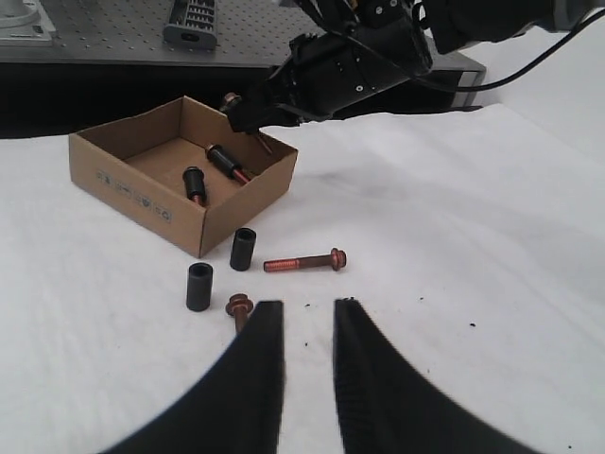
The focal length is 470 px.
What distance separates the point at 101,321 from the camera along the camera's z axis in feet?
1.045

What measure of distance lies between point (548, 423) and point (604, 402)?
6.2cm

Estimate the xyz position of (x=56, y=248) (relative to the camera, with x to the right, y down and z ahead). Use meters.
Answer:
(-0.190, 0.032, 0.362)

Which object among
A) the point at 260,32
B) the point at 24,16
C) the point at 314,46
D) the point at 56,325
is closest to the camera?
the point at 56,325

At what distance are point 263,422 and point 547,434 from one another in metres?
0.326

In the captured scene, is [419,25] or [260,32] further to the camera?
[260,32]

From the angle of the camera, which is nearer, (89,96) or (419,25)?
(419,25)

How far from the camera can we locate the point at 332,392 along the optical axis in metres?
0.312

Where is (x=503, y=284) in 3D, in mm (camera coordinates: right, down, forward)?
(191, 74, 448)

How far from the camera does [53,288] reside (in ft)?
1.090

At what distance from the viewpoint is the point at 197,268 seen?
336mm

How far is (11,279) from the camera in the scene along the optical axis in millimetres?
330

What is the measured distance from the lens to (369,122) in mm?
688

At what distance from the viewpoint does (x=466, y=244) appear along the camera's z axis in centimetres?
48.9

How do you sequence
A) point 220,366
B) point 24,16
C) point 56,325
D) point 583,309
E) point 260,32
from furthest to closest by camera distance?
point 260,32, point 24,16, point 583,309, point 56,325, point 220,366

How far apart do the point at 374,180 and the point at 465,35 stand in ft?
0.826

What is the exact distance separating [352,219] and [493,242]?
0.516 feet

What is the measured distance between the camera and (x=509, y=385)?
0.350 meters

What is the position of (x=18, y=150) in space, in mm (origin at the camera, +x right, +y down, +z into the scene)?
(-271, -54, 449)

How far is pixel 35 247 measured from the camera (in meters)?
0.358

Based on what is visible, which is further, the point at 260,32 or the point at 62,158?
the point at 260,32

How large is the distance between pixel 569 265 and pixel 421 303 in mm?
207

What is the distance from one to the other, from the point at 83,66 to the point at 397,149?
0.393 m
